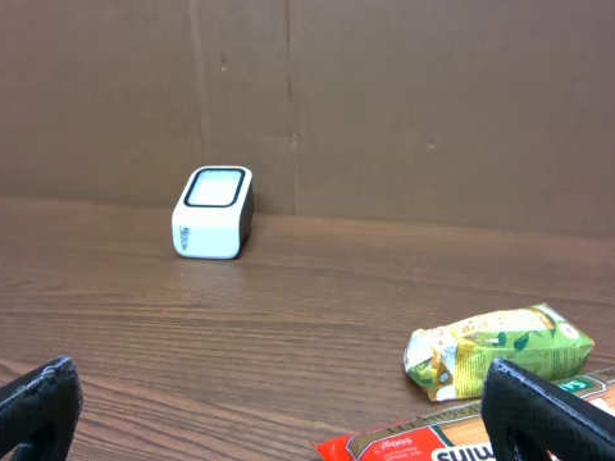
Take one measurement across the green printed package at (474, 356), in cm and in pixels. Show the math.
True span ≈ 13.8 cm
Opposite edges: (407, 371), (582, 333)
Span in the image = √((582 - 407)² + (371 - 333)²) = 179 px
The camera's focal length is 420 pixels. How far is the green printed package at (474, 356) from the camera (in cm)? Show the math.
Depth = focal length · true span / span in the image = 420 · 13.8 / 179 = 32.4 cm
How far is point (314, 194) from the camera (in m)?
0.639
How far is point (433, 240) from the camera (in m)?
0.560
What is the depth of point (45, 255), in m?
0.568
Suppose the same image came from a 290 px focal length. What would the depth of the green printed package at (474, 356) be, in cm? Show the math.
Depth = focal length · true span / span in the image = 290 · 13.8 / 179 = 22.4 cm
